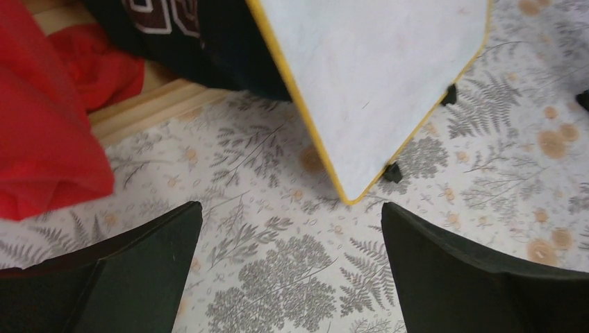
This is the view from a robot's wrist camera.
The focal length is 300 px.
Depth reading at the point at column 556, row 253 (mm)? 392 millimeters
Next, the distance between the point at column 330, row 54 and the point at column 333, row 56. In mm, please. 4 millimeters
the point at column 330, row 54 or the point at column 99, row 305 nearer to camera the point at column 99, row 305
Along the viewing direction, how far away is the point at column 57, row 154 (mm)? 240 millimeters
